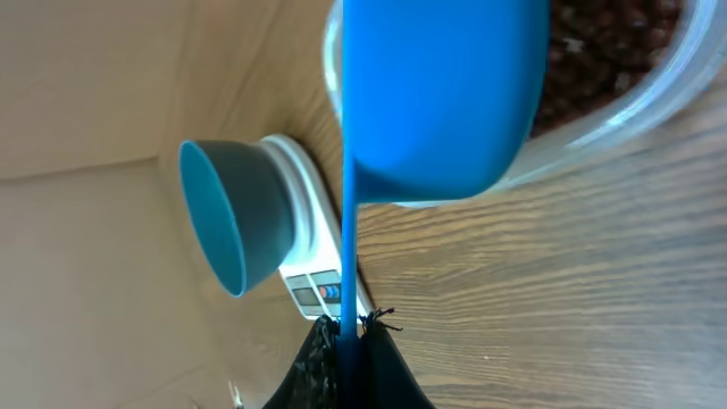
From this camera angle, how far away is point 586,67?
0.444 feet

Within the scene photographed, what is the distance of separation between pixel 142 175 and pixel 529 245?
3.748ft

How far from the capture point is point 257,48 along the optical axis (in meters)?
0.41

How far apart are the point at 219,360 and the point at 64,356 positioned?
1.223 feet

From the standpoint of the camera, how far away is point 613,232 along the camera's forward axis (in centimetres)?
18.1

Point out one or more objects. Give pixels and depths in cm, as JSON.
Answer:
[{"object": "scoop", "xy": [442, 92], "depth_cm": 9.0}]

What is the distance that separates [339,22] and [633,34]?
0.13 meters

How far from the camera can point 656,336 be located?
179 millimetres

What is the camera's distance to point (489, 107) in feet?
0.30

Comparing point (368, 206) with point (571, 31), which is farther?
point (368, 206)

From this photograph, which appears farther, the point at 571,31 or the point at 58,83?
the point at 58,83

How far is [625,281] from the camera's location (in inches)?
7.21

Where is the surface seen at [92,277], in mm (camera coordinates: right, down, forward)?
(-709, 198, 966)

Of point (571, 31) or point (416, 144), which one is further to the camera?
point (571, 31)

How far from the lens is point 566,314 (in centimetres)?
21.2

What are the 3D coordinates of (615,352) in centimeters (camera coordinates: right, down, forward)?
(13.7, 8.1, 19.7)

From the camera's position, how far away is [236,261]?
434 mm

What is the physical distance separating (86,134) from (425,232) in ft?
2.84
